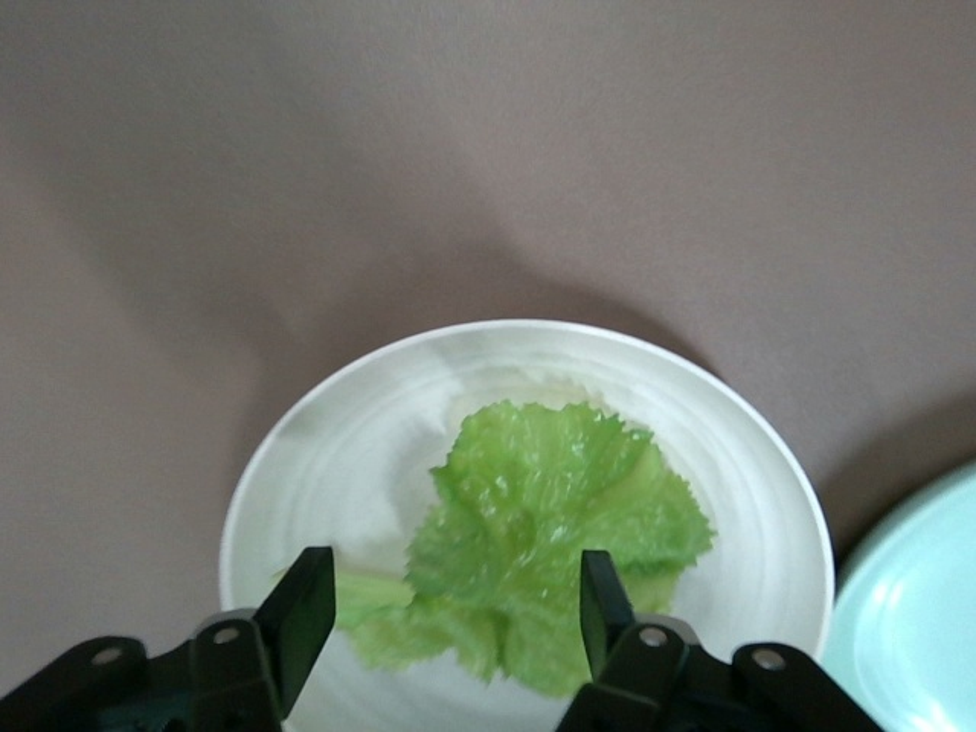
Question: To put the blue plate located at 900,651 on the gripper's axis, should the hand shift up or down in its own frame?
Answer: down

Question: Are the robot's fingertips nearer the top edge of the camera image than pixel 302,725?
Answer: yep

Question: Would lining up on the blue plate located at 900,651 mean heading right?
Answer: yep

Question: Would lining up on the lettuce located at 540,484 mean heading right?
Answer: yep

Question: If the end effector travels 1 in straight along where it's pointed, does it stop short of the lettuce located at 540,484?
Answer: yep

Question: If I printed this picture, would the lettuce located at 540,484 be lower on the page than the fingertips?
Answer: nope

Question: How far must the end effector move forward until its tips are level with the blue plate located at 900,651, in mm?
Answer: 72

